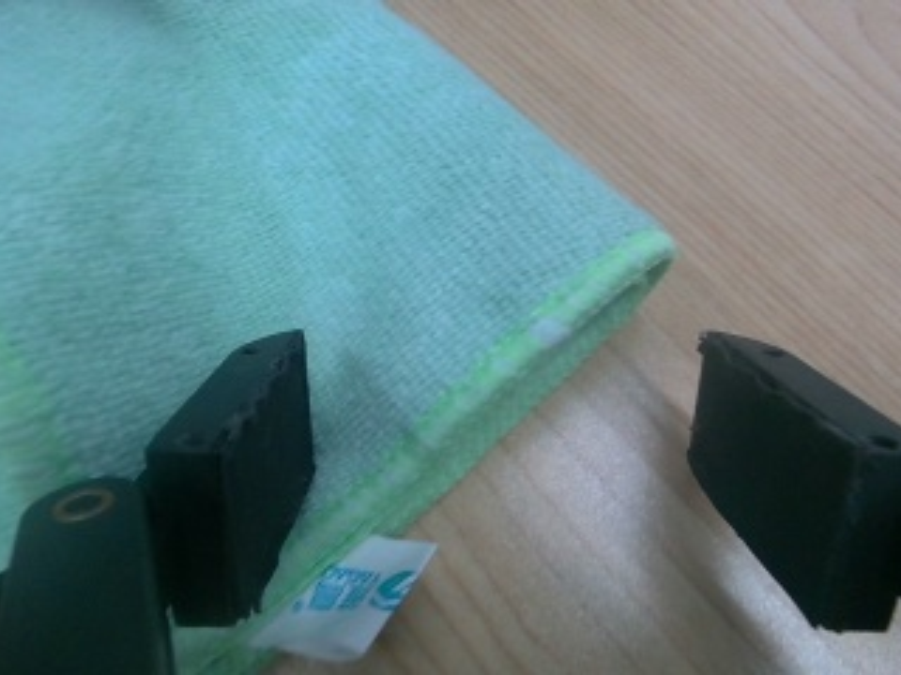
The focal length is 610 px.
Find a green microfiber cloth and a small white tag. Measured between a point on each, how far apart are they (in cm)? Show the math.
Green microfiber cloth: pixel (170, 178), depth ≈ 9.6 cm
Small white tag: pixel (333, 622), depth ≈ 8.3 cm
Difference in the image plane ≈ 7.0 cm
Depth difference = 9.6 - 8.3 = 1.3 cm
Distance = √(difference in the image plane² + depth difference²) = √(7.0² + 1.3²) = 7.1 cm
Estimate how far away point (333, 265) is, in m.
0.09
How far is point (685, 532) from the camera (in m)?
0.10
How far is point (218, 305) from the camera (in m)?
0.09
